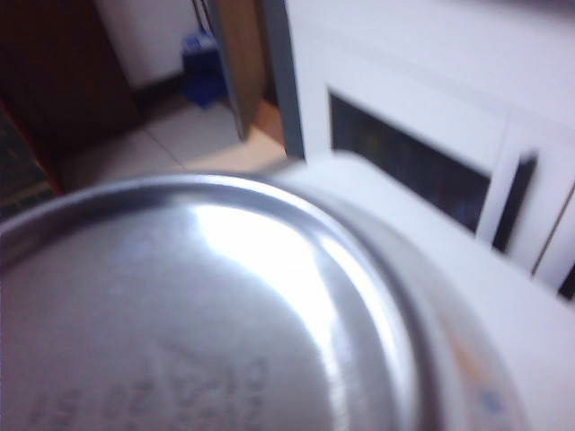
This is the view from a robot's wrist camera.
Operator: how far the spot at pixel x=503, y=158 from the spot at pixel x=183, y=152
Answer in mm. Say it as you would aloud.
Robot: One thousand seven hundred ninety-eight millimetres.
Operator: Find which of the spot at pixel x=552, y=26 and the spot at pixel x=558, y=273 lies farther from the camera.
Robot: The spot at pixel x=558, y=273.
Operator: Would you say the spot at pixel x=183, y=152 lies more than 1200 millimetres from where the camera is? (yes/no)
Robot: Yes.
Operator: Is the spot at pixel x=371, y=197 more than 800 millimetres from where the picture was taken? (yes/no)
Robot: No.
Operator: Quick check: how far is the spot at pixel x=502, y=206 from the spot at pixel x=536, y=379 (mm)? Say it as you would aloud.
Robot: One hundred seventy-one millimetres.
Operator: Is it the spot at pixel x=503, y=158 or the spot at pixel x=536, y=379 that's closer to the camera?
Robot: The spot at pixel x=536, y=379.
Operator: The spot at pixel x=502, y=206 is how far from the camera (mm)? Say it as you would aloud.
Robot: Four hundred seventeen millimetres.
